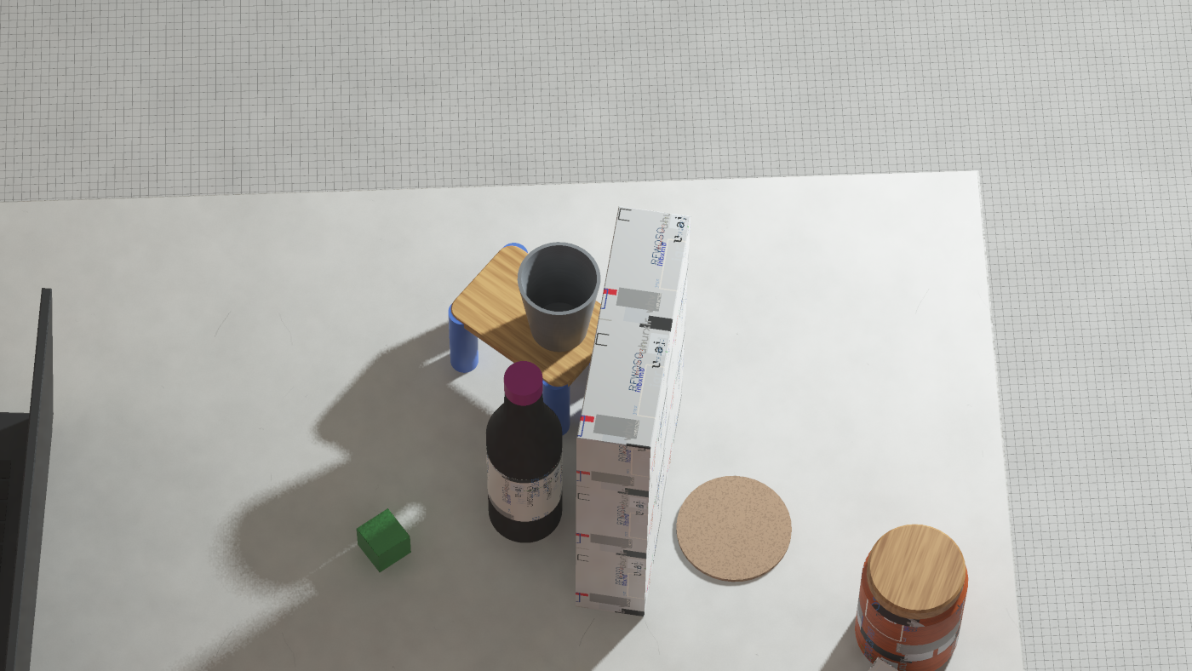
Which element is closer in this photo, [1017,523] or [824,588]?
[824,588]

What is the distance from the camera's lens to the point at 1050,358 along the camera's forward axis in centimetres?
461.8

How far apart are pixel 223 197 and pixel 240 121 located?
869 mm

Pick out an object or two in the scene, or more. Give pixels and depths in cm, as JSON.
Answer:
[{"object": "box", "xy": [631, 410], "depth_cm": 344.9}, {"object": "bottle", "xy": [524, 459], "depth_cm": 360.3}]

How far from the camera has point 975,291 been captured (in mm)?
3842

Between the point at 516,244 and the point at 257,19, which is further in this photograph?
the point at 257,19

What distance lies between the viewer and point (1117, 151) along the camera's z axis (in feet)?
15.520

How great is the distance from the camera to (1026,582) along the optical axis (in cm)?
450.1

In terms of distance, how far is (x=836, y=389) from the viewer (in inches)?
149.52

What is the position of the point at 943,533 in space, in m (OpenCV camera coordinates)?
(0.272, 0.155, 3.603)

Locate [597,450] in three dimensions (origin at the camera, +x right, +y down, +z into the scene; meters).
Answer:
(0.001, 0.086, 3.450)

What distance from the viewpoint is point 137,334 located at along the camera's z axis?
381.8 cm

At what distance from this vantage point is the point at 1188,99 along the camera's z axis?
4.761 m

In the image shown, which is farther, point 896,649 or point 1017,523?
point 1017,523

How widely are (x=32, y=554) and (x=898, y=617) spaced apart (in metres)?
0.675

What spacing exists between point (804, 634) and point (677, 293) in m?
0.351

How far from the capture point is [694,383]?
380.0 cm

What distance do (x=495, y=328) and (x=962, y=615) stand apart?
1.451ft
